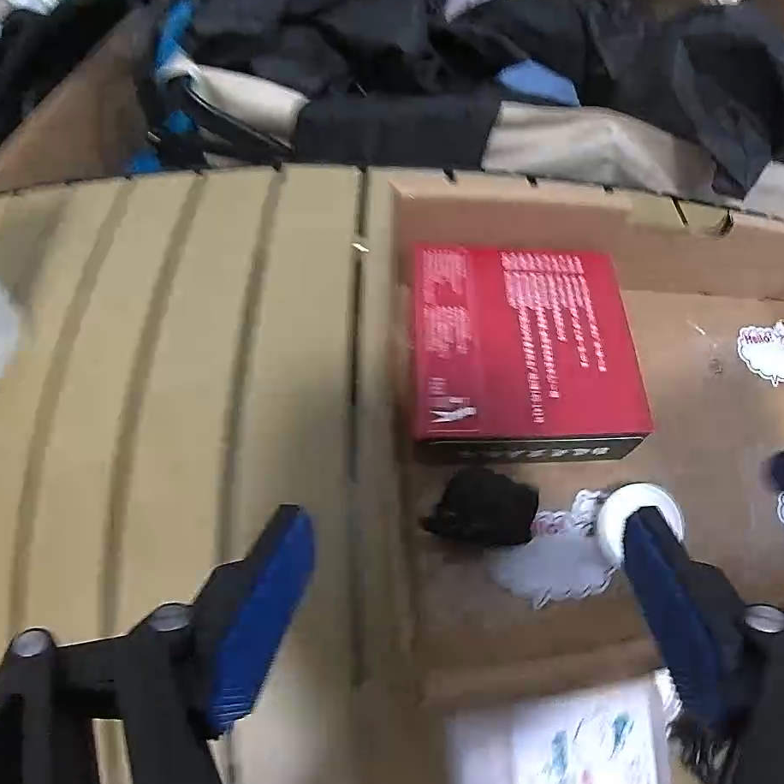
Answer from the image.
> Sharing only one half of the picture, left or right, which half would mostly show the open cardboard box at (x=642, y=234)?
right
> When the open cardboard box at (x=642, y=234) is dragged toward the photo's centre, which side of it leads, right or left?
left
